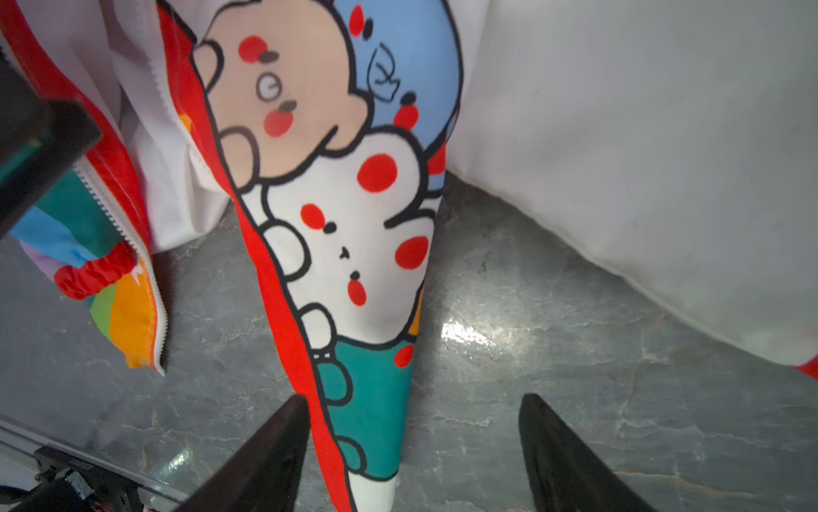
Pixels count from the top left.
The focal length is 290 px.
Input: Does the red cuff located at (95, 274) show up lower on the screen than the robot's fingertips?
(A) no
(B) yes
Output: A
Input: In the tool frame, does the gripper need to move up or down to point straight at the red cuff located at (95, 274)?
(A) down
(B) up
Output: A
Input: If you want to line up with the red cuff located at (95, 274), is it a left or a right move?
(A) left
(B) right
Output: A
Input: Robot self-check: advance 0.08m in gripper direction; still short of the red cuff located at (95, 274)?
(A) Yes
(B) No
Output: A
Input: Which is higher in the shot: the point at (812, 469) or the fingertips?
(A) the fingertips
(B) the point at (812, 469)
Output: A
